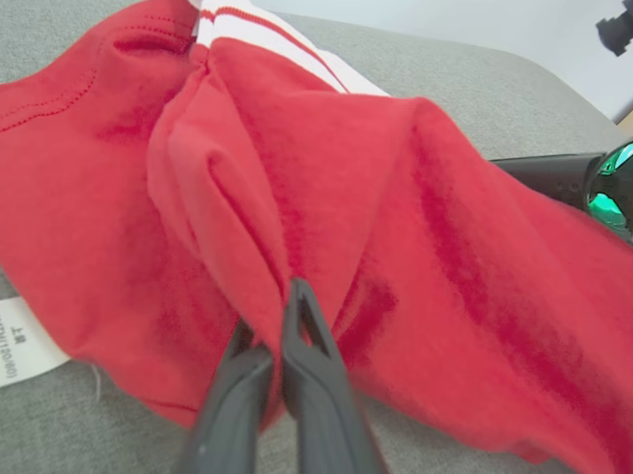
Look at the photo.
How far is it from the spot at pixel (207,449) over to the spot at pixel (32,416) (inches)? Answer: 2.8
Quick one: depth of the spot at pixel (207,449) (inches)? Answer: 2.3
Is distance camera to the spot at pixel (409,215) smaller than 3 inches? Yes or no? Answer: no
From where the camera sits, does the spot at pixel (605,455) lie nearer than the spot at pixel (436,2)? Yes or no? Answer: yes
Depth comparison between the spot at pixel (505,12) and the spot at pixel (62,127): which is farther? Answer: spot at pixel (505,12)
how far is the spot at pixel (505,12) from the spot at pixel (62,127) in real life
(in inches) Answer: 32.0
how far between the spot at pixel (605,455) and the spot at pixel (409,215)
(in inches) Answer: 4.0
